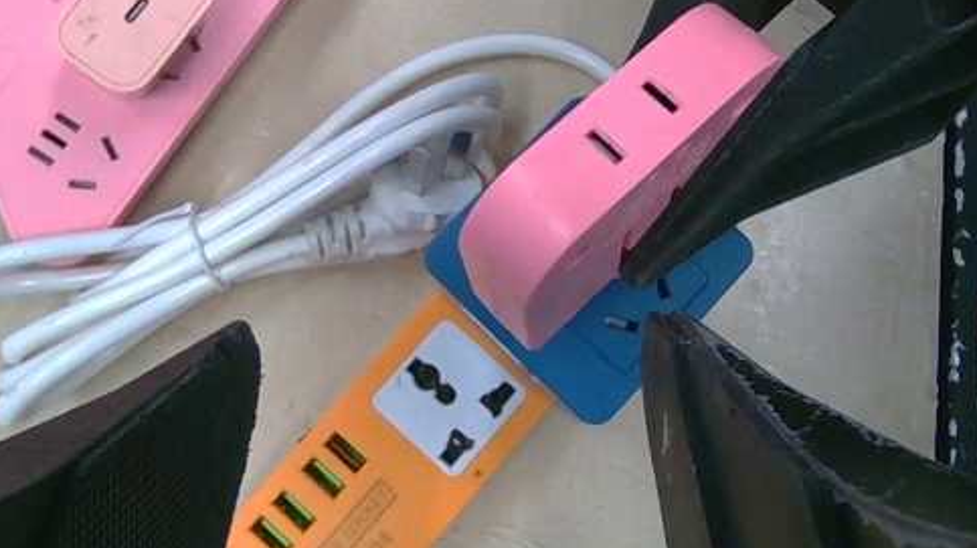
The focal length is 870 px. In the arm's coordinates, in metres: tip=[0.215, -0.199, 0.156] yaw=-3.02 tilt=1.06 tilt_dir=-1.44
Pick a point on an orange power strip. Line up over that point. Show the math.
Orange power strip: pixel (342, 516)
Where the gripper would land: (485, 353)
Gap right in the picture ≈ -0.041 m
Gap up in the picture ≈ -0.046 m
Picture right, in the arm's axes = (cos(yaw), sin(yaw)) = (cos(-3.02), sin(-3.02)) = (-0.993, -0.121)
Picture up, in the arm's axes = (-sin(yaw), cos(yaw)) = (0.121, -0.993)
Move = gap right · picture right + gap up · picture up = -0.041 · (-0.993, -0.121) + (-0.046) · (0.121, -0.993) = (0.035, 0.051) m
New position = tip + move = (0.215, -0.199) + (0.035, 0.051) = (0.250, -0.148) m
Length of the move = √(0.035² + 0.051²) = 0.062 m
Lined up to begin with (within 0.02 m)? 0.062 ≥ 0.02, so no
